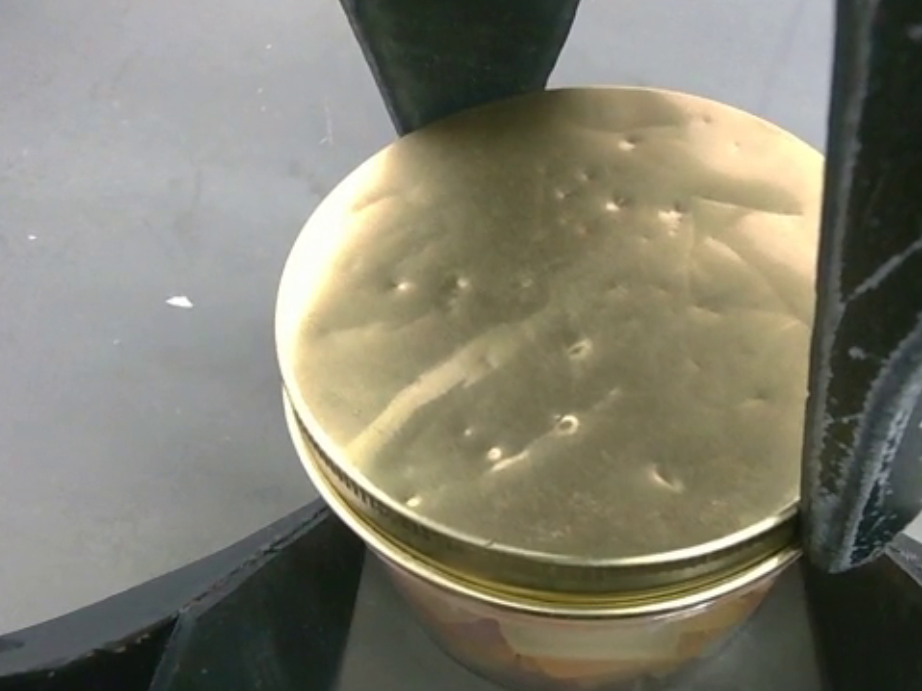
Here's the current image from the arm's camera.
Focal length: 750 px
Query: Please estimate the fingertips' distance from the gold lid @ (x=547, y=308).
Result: 2.6 inches
